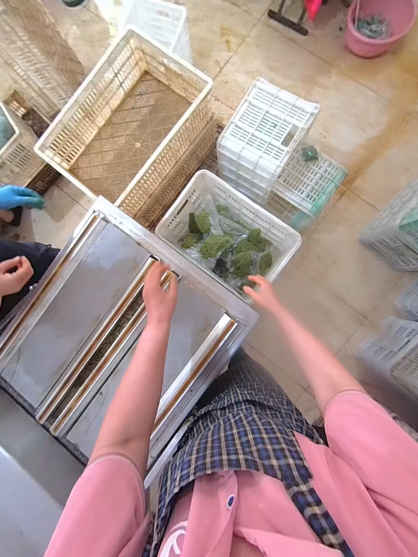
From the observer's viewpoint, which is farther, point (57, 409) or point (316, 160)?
point (316, 160)

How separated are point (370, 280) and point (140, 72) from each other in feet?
5.55

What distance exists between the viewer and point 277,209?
1295 millimetres

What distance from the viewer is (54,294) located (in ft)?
1.99

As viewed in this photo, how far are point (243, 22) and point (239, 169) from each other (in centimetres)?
128.6

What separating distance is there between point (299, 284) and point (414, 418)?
1157mm

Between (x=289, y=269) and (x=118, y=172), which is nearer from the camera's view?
(x=118, y=172)

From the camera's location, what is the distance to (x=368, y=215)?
124.3 centimetres

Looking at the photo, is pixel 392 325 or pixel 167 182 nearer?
pixel 167 182

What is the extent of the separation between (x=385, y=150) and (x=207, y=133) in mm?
1163

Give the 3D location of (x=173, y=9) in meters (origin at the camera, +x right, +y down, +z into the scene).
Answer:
(-0.209, -1.573, 1.151)

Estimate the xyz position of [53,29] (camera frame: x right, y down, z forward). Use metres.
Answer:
(-0.938, -1.506, 1.192)

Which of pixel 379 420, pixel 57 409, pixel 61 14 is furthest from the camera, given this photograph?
pixel 61 14

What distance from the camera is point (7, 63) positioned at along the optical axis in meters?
1.17

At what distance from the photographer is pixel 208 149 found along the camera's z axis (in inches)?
40.67

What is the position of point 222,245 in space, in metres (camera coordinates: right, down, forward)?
(0.059, -0.147, 0.864)

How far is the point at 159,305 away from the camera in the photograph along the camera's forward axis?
1.384 ft

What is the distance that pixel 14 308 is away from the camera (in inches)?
25.59

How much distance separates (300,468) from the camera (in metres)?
0.22

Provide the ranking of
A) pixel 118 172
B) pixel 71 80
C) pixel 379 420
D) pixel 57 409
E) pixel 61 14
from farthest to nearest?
pixel 61 14, pixel 71 80, pixel 118 172, pixel 57 409, pixel 379 420

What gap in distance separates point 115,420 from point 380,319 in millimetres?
1525

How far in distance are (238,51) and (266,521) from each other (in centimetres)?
212.6

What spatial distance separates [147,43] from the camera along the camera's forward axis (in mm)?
791
